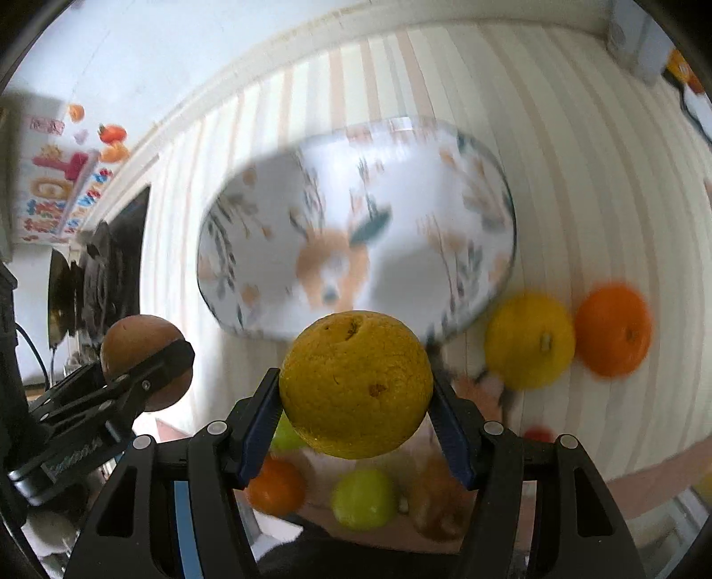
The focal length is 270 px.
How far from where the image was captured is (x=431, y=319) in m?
0.170

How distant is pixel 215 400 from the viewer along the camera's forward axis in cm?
26.4

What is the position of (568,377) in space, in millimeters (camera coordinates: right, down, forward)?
(148, 52, 142)

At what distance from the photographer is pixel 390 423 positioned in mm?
88

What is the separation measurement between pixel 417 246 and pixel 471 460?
0.466 ft

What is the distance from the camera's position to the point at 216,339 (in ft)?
0.856

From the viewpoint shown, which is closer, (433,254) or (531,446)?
(531,446)

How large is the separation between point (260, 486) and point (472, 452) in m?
0.209

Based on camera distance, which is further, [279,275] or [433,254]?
[279,275]

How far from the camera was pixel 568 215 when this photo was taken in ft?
0.468

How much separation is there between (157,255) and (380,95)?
1.159 ft

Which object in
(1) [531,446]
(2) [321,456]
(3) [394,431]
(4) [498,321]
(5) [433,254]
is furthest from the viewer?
(2) [321,456]

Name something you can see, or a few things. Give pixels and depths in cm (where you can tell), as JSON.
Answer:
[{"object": "brown fruit", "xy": [438, 503]}, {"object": "green fruit", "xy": [363, 499], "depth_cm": 16.1}, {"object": "yellow citrus fruit", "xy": [356, 383], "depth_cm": 8.8}, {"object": "striped table", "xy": [579, 178]}, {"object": "plate", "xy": [401, 187], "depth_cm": 18.3}, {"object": "brown apple", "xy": [134, 343], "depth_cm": 11.3}]

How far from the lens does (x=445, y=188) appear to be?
170 mm

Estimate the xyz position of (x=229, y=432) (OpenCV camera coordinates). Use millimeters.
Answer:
(-38, 40, 71)

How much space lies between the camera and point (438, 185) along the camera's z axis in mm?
171

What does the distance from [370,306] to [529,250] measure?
4.64 inches

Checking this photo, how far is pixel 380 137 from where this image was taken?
0.567 ft
